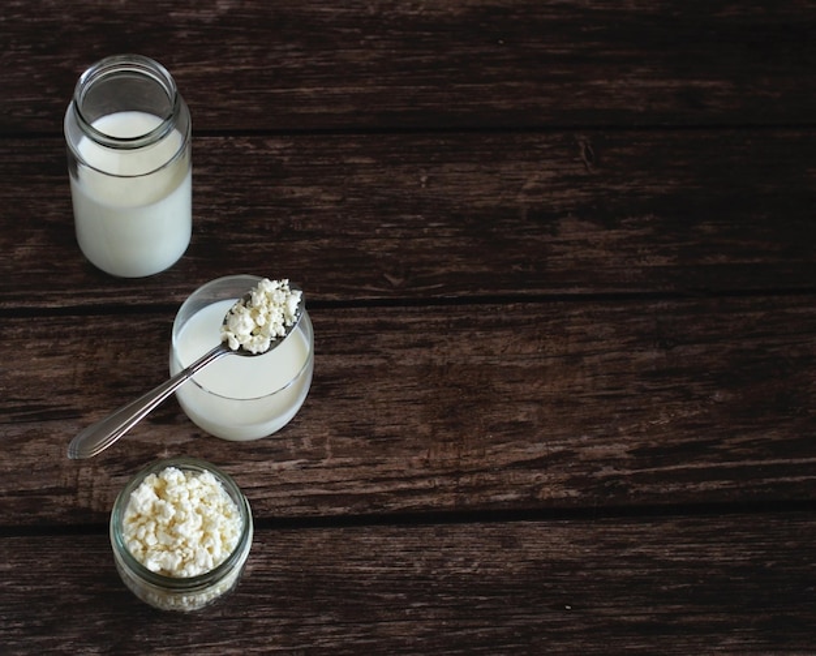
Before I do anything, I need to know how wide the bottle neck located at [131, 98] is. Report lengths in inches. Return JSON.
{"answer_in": 2.6}
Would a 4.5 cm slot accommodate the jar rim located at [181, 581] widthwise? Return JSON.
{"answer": false}
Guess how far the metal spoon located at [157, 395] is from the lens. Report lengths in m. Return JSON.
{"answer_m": 1.108}
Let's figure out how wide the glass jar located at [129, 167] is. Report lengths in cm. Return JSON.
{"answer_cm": 7.0}
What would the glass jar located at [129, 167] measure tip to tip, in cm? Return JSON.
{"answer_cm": 12.9}
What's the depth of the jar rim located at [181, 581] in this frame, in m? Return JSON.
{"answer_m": 1.058}
